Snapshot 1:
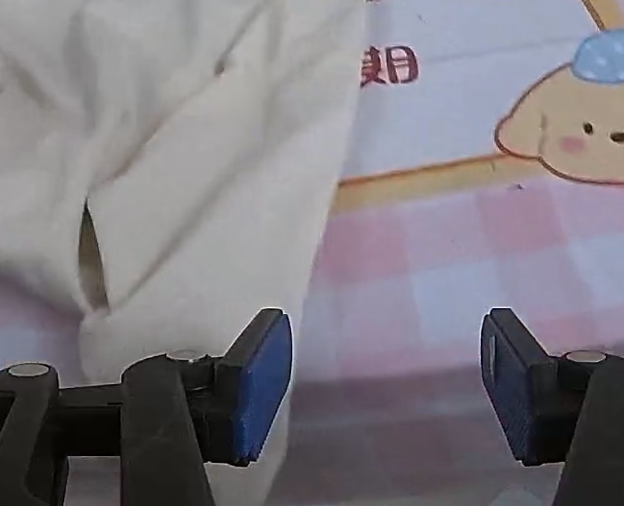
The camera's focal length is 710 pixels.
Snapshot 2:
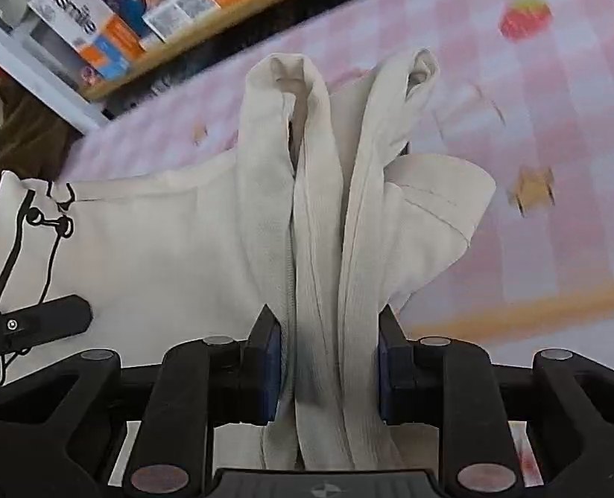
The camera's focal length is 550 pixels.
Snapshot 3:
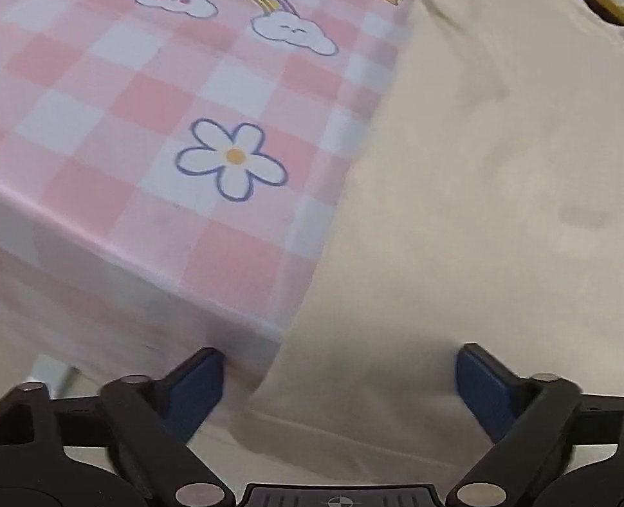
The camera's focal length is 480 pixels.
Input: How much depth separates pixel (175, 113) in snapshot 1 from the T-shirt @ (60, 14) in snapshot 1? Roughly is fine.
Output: Looks like 4 inches.
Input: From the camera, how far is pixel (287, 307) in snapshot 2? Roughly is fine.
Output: The camera is 5 inches from pixel (287, 307) in snapshot 2.
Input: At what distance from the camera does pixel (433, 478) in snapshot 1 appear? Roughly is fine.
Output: 9 inches or so.
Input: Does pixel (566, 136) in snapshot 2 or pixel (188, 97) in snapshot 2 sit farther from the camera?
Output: Pixel (188, 97) in snapshot 2 lies farther out.
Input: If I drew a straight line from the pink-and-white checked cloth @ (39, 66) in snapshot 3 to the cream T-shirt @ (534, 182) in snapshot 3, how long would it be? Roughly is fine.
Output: Somewhere around 9 inches.
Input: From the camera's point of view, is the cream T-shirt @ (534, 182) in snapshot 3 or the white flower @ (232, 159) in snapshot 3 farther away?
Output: The cream T-shirt, by depth.
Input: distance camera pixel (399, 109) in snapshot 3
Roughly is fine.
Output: Around 8 inches.
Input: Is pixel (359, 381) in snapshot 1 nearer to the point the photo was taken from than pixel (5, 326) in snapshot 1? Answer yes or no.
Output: Yes
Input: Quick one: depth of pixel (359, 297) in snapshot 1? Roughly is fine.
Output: 9 inches.
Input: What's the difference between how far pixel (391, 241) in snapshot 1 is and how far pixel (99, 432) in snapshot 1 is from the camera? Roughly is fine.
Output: by 6 inches
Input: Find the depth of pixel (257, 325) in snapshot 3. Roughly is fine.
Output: 5 inches from the camera.
